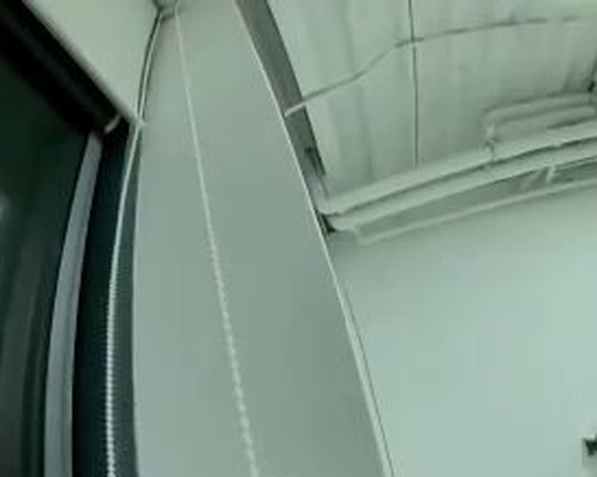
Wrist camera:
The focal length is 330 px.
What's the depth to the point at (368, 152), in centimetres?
189.0cm.

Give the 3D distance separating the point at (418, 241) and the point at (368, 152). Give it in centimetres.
58.3cm.

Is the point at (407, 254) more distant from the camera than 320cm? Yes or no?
No.

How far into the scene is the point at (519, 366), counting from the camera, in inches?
54.6in.

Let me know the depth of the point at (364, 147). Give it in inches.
73.6in.

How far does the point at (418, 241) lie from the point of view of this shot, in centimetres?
192.9cm.

